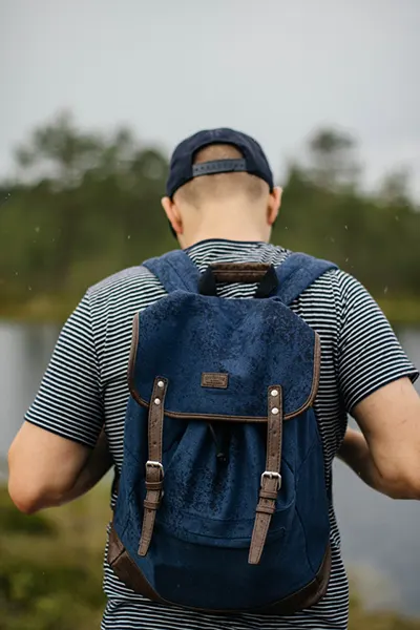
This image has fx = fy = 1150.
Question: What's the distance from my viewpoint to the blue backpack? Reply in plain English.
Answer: It's roughly 1.50 m from the lens.

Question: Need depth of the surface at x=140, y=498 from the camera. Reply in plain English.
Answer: It's roughly 1.53 m from the lens.

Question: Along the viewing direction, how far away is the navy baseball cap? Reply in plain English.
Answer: 1.74 m, roughly.

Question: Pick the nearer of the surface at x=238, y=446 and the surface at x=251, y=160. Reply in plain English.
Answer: That would be the surface at x=238, y=446.

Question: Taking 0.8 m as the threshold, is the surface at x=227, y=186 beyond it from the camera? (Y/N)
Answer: Y

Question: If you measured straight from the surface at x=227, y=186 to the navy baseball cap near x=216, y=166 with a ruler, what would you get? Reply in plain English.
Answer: Roughly 0.04 m.

